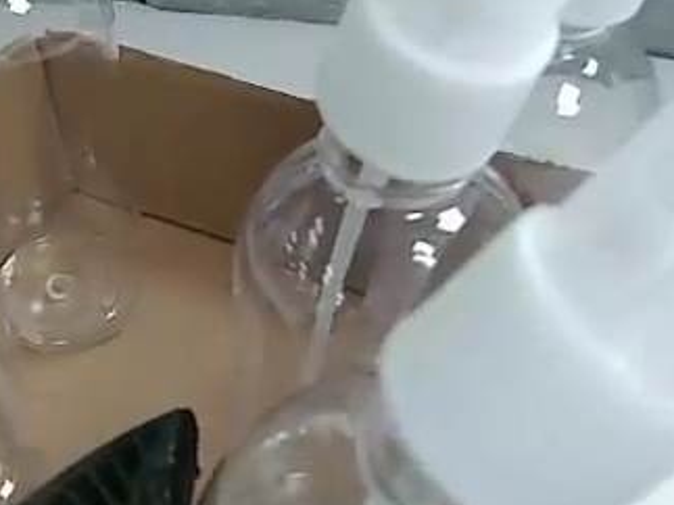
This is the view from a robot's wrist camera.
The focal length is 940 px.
Query: Work out how far the spot at pixel (213,328) is from the spot at pixel (207,215). Report lengths in inches.
Result: 1.3 in
Query: Work out how far the spot at pixel (147,374) is from the spot at pixel (117,105). Report lengths in inches.
Result: 2.7 in
Query: Work out how far the spot at pixel (51,232) is from the spot at pixel (38,395). Report lengths in inches.
Result: 1.6 in
